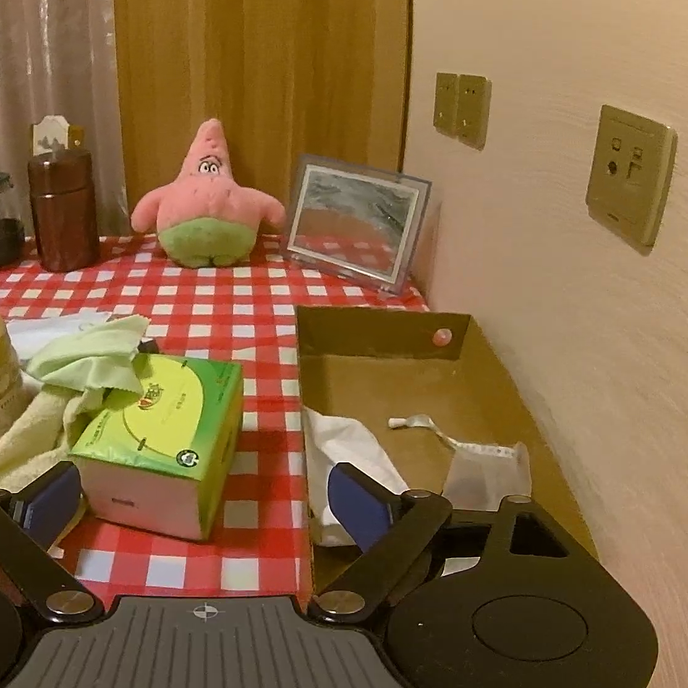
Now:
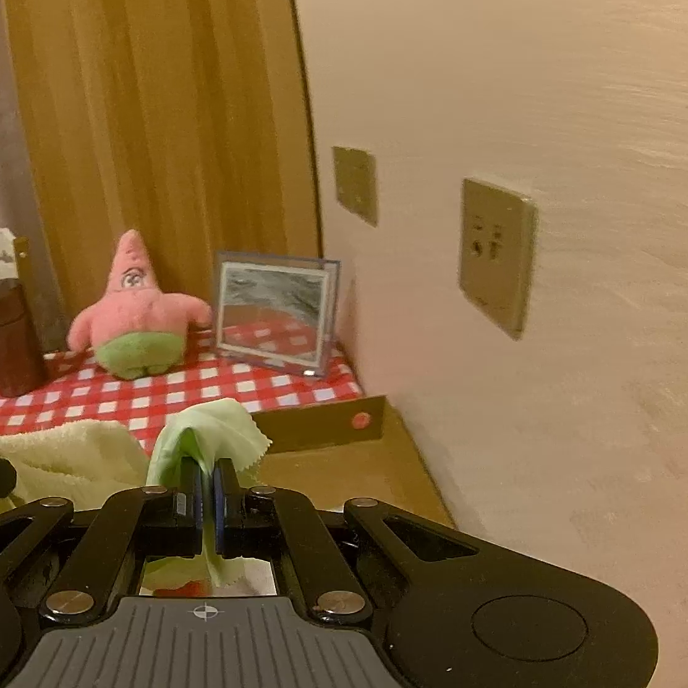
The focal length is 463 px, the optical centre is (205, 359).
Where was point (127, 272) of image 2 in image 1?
[204, 159]
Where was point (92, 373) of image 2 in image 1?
[150, 257]
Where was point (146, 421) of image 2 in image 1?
[211, 308]
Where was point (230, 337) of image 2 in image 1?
[301, 243]
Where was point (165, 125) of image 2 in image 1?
[265, 22]
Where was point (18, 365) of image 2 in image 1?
[70, 241]
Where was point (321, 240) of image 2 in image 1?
[401, 166]
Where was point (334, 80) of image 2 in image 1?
[450, 10]
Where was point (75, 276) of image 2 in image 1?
[143, 158]
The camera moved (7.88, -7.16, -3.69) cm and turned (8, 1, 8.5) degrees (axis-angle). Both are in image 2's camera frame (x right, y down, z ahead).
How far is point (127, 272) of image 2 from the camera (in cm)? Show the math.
Same point in image 1: (204, 159)
Lens distortion: too large to triangulate
Depth by eye ≈ 77.8 cm
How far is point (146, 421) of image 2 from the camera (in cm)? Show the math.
Same point in image 1: (211, 308)
Lens distortion: small
With the camera's turn undone = (211, 308) rotated by (-8, -1, -8.5) degrees = (200, 373)
Shift in x = 200 - 146 = 54 px
Pixels from centre = 200 - 205 = -5 px
Depth = (focal length × move right - pixels from centre × move ahead) / shift = (463 × 7.88 - (-5) × (-3.69)) / 54 = (3648.44 - 18.45) / 54 = 3629.99 / 54 = 67.2 cm
